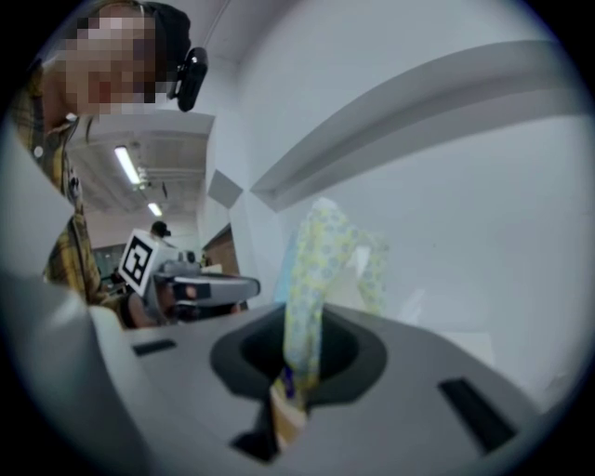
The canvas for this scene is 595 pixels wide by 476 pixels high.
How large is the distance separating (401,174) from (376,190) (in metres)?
0.093

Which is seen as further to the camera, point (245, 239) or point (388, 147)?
point (245, 239)

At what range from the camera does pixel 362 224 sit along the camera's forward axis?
1.583 ft

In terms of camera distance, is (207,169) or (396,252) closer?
(396,252)

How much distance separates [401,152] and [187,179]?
369.1 cm

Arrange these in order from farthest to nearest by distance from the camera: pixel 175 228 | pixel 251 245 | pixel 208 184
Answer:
pixel 175 228 → pixel 208 184 → pixel 251 245

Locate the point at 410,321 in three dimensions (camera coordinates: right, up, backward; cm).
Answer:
(38.9, -30.3, -36.9)

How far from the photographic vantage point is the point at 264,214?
816 millimetres

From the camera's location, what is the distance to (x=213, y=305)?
0.483 ft

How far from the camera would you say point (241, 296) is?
16.1 cm

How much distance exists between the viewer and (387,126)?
1.148 feet

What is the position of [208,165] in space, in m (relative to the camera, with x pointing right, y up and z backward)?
(-0.666, 0.507, -0.861)

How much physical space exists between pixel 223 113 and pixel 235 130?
6.93 inches

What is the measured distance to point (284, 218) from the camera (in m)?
0.814

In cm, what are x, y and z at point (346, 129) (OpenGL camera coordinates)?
(16.1, 36.5, -40.5)

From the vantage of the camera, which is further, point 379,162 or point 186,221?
point 186,221

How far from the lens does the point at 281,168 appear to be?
612 millimetres

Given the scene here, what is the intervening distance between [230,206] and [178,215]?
391.4 centimetres

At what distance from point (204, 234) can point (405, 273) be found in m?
3.706

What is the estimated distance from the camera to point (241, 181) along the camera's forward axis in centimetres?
75.1

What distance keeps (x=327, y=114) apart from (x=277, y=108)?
1.089 ft

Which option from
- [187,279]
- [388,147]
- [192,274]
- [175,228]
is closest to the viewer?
[187,279]

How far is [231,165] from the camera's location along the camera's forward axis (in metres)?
0.726
